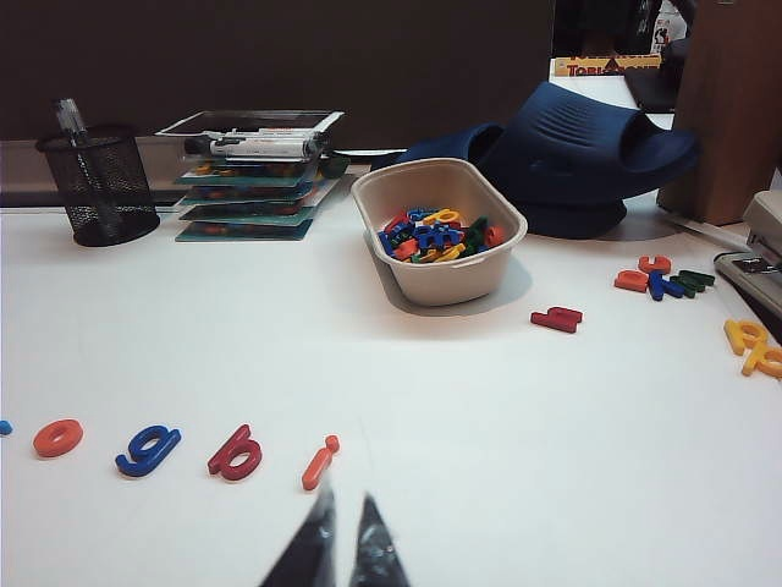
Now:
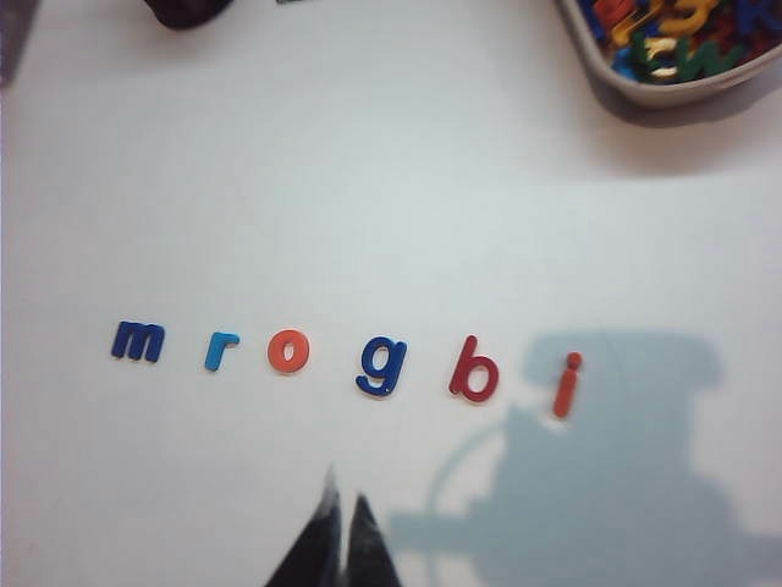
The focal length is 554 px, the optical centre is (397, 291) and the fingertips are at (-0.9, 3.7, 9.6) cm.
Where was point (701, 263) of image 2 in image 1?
[446, 389]
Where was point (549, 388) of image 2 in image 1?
[304, 465]
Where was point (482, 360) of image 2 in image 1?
[248, 443]
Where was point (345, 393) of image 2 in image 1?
[102, 473]
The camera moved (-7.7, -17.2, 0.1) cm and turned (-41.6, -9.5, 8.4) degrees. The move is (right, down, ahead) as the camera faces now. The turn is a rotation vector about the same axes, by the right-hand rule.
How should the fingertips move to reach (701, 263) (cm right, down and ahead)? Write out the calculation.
In image 1: (446, 389)
Lens distortion: small
With the camera's turn undone = (446, 389) rotated by (41.6, 9.5, -8.4) degrees = (543, -72)
Parallax in y = -72 - 263 = -335 px
Pixels from centre = -72 - 291 = -363 px
Depth = (focal length · move down - pixels from centre · move ahead) / parallax = (554 · (-17.2) - (-363) · 0.1) / (-335) = (-9528.8 - (-36.3)) / (-335) = -9492.5 / (-335) = 28.3 cm
Right of the camera = (x - centre x) · depth / focal length = (701 - 397) · 28.3 / 554 = 15.5 cm
Down from the camera = (y - centre y) · depth / focal length = (263 - 291) · 28.3 / 554 = -1.4 cm
From the fingertips = (right, down, depth) - fingertips = (15.5, -1.4, 28.3) - (-0.9, 3.7, 9.6) = (16.4, -5.1, 18.7) cm
Between the fingers? no
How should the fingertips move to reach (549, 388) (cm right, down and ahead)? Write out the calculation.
In image 1: (304, 465)
Lens distortion: small
With the camera's turn undone = (304, 465) rotated by (41.6, 9.5, -8.4) degrees = (394, 49)
Parallax in y = 49 - 388 = -339 px
Pixels from centre = 49 - 291 = -242 px
Depth = (focal length · move down - pixels from centre · move ahead) / parallax = (554 · (-17.2) - (-242) · 0.1) / (-339) = (-9528.8 - (-24.2)) / (-339) = -9504.6 / (-339) = 28.0 cm
Right of the camera = (x - centre x) · depth / focal length = (549 - 397) · 28.0 / 554 = 7.7 cm
Down from the camera = (y - centre y) · depth / focal length = (388 - 291) · 28.0 / 554 = 4.9 cm
From the fingertips = (right, down, depth) - fingertips = (7.7, 4.9, 28.0) - (-0.9, 3.7, 9.6) = (8.6, 1.2, 18.4) cm
Between the fingers? no
